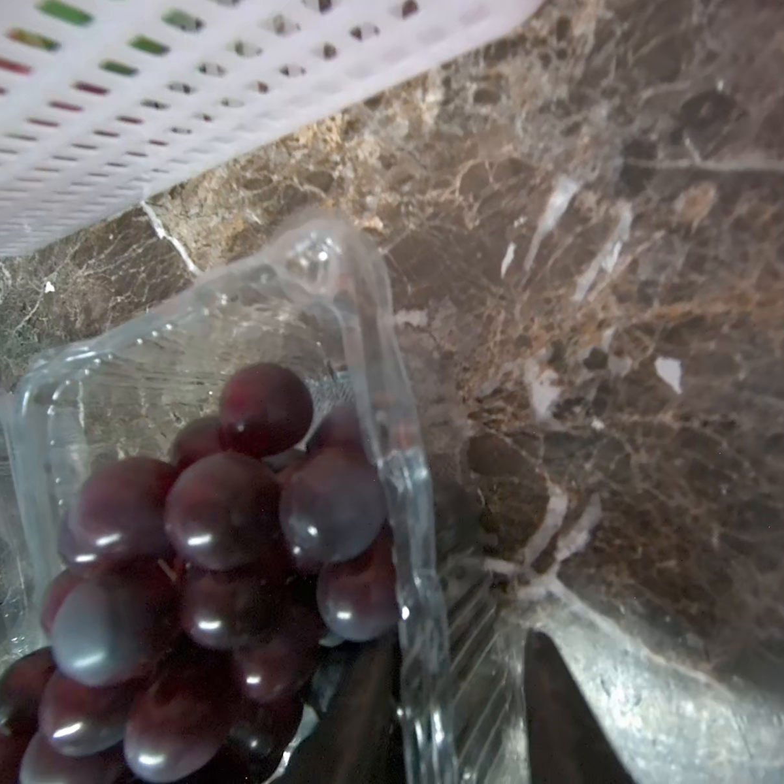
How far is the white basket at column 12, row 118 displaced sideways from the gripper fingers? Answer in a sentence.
Lining my fingers up with the white basket at column 12, row 118 takes a sideways move of 103 mm to the left.

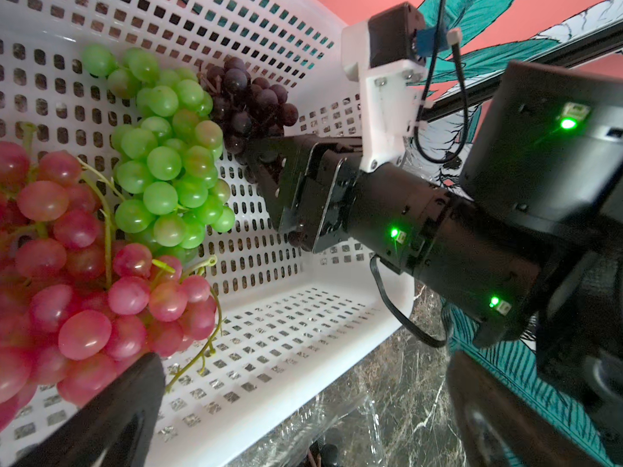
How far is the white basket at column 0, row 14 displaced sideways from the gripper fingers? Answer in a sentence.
Lining my fingers up with the white basket at column 0, row 14 takes a sideways move of 177 mm to the left.

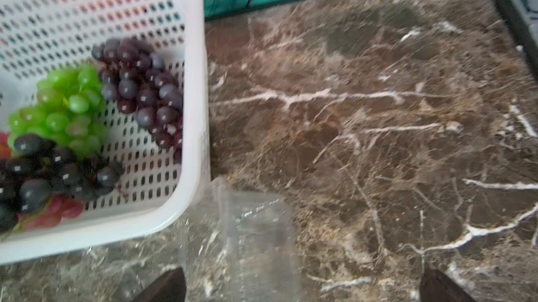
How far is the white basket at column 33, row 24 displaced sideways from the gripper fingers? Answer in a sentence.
Lining my fingers up with the white basket at column 33, row 24 takes a sideways move of 307 mm to the left.

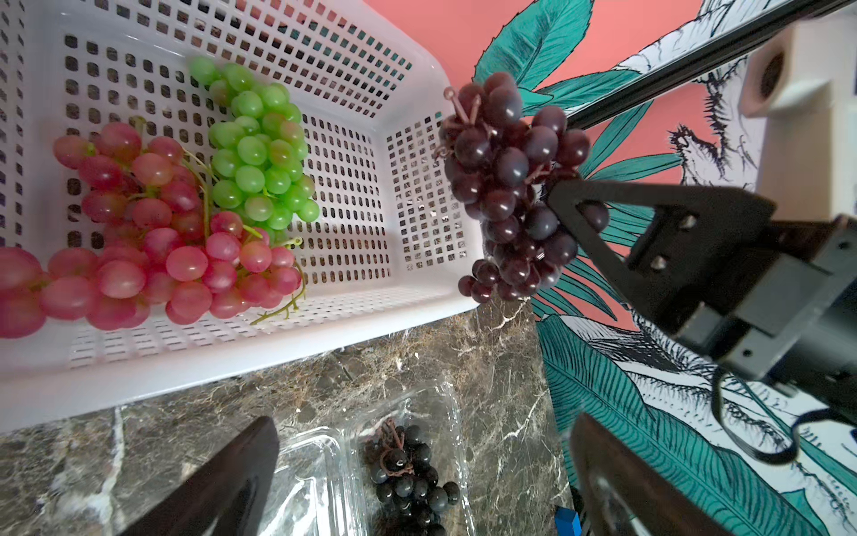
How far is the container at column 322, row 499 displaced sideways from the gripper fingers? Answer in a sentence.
Lining my fingers up with the container at column 322, row 499 takes a sideways move of 85 mm to the left.

